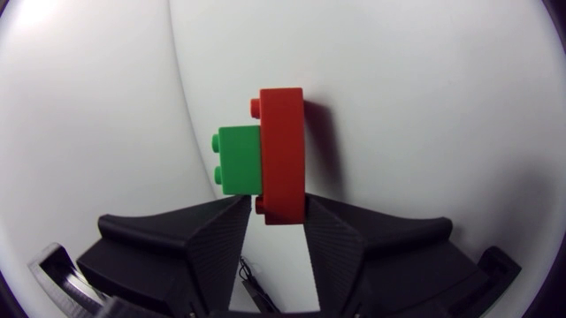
The depth gap between the red brick at (281, 150) and the farther point (218, 35) is 8.6 centimeters.
Relative to the camera, point (178, 132) sits at a depth of 63.0 centimeters.
A straight line from point (297, 215) to point (178, 132) would be 63.4 centimeters long.
